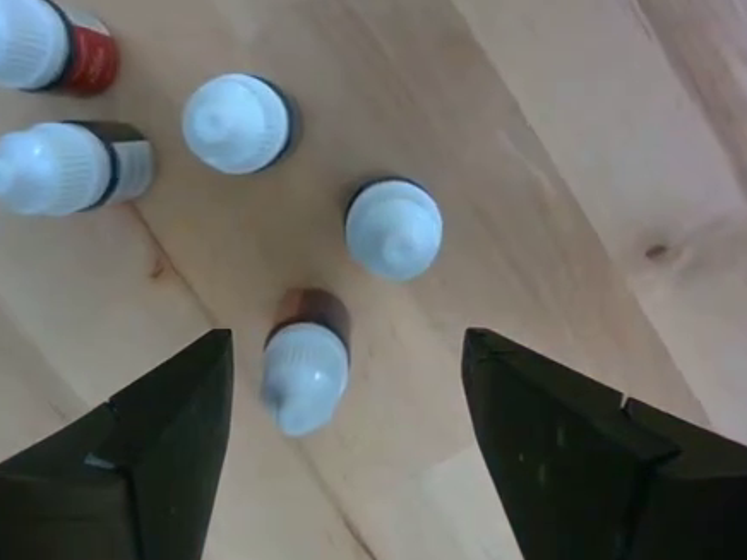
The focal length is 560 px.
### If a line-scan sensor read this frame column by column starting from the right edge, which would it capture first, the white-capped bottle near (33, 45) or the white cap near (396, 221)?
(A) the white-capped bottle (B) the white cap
(B) the white cap

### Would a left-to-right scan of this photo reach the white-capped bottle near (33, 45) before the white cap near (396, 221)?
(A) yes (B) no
(A) yes

